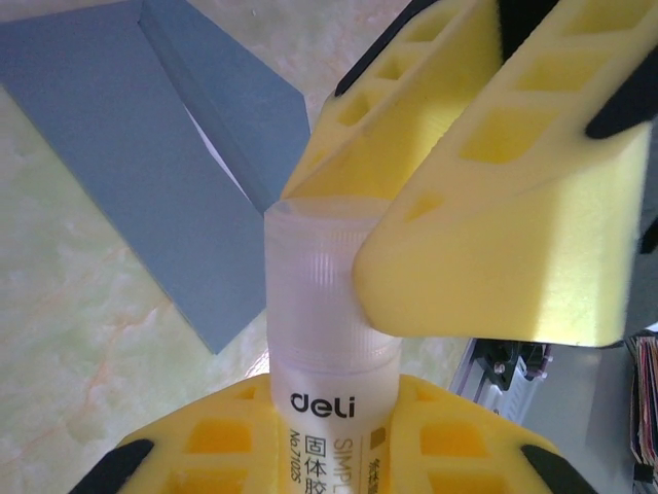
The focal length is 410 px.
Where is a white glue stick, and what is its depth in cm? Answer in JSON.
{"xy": [333, 350], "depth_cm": 6.3}
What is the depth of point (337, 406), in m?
0.065
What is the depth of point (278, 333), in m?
0.066
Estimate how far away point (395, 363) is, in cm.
7.0
